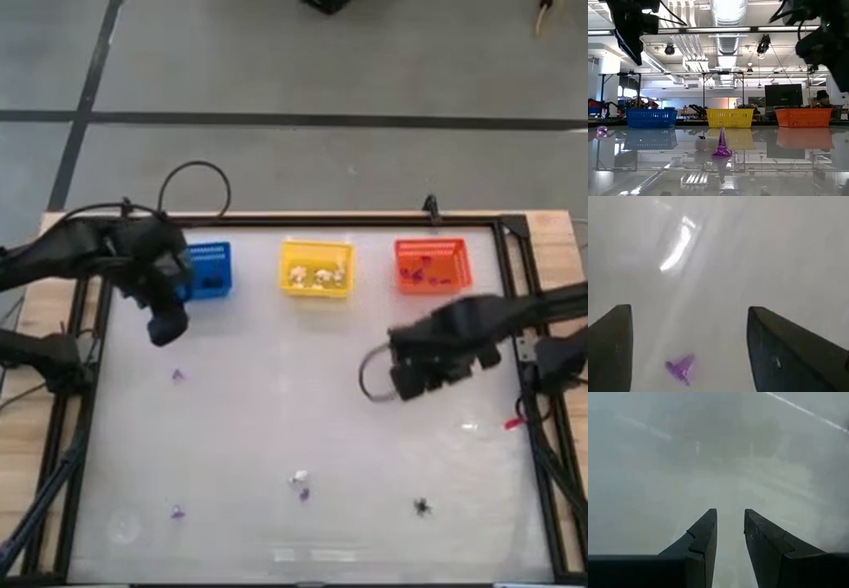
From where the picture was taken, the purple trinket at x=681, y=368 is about 29.0 cm away.
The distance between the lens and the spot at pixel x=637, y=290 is 27.4 cm.
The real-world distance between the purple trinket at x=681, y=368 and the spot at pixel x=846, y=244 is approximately 16.5 cm.
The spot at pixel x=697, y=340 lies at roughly 29.3 cm from the camera.
